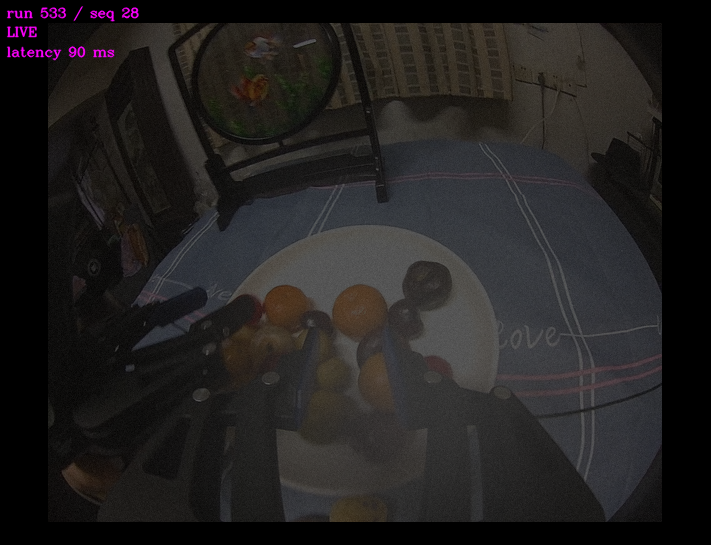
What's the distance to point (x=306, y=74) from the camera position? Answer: 27.8cm
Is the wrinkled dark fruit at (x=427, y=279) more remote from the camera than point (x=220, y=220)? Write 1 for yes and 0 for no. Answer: 0
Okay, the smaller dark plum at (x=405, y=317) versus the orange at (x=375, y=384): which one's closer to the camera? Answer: the orange
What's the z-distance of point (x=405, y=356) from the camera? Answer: 9.0cm
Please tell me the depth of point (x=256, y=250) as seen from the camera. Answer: 33.5cm
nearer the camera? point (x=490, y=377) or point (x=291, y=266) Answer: point (x=490, y=377)
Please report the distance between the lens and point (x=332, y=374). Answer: 16.1cm
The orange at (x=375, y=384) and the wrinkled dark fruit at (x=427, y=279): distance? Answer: 10.4cm
